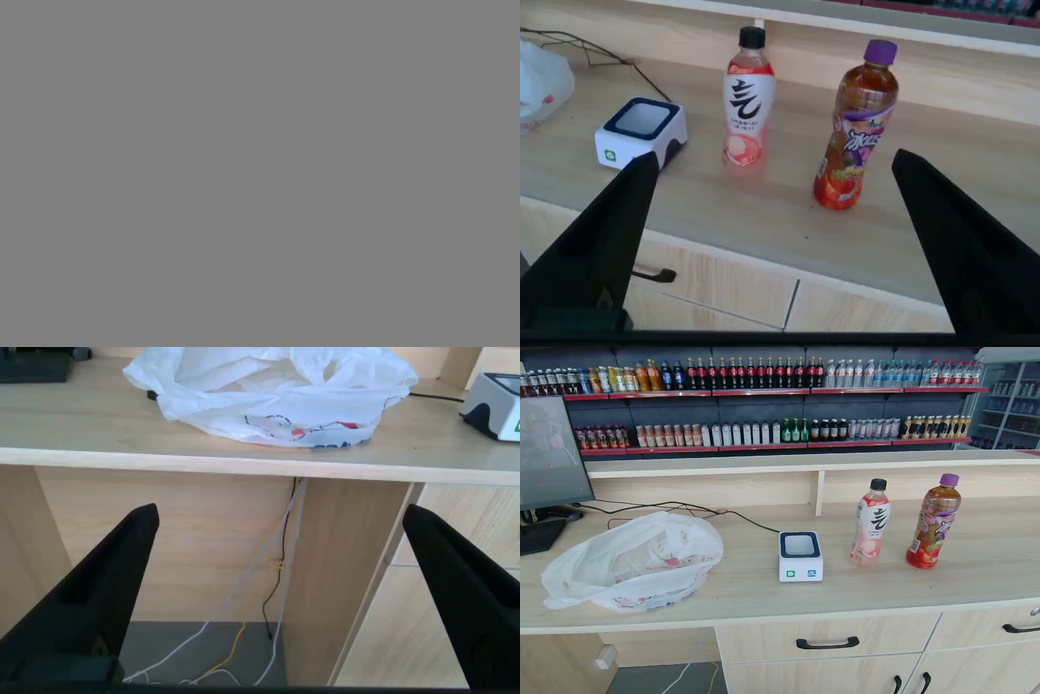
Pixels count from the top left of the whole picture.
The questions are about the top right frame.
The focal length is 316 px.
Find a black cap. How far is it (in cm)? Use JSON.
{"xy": [752, 38], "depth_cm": 34.3}
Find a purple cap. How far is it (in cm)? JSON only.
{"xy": [881, 52], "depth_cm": 31.3}
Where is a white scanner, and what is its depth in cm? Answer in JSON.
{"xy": [641, 134], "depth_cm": 43.6}
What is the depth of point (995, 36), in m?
0.506
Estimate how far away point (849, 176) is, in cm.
40.1
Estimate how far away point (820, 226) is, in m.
0.409
